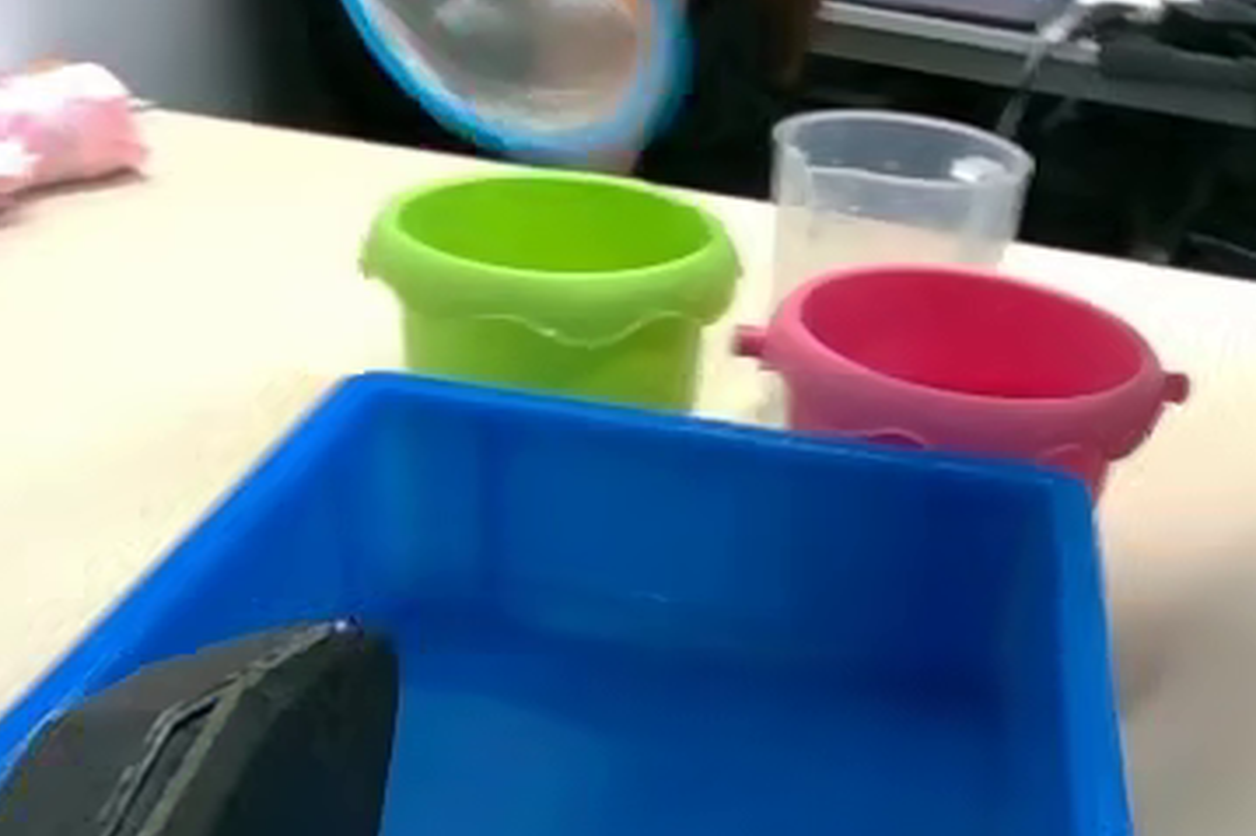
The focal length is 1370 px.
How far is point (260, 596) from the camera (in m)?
0.307
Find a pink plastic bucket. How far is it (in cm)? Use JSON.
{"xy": [918, 334], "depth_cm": 45.6}
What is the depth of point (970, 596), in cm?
35.8
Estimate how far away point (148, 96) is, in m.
0.883
